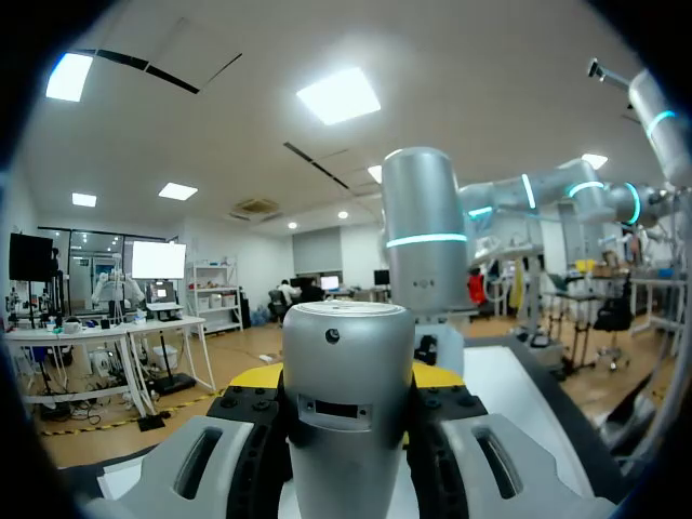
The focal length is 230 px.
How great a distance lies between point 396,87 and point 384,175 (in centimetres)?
201.6

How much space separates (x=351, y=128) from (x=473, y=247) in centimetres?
240.7

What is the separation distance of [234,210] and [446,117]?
414.3cm

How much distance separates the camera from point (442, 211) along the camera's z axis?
0.231m

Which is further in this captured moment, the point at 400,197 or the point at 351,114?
the point at 351,114

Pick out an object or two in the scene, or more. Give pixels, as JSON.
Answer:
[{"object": "inspection probe", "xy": [348, 336]}]

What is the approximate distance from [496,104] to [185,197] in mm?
4641

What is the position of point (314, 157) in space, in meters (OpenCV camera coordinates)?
(-0.488, -1.449, 2.749)

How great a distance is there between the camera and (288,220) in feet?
16.719

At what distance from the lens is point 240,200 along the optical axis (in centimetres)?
375.7

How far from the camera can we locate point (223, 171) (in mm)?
2656

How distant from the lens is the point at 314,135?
2.267 meters

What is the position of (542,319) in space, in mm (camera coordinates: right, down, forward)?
(2959, 809, 2569)

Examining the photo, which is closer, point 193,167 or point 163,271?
point 163,271

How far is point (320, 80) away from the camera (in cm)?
138.6

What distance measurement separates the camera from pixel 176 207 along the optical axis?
3366mm

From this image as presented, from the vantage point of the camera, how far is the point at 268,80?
1.343m

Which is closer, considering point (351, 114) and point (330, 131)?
point (351, 114)
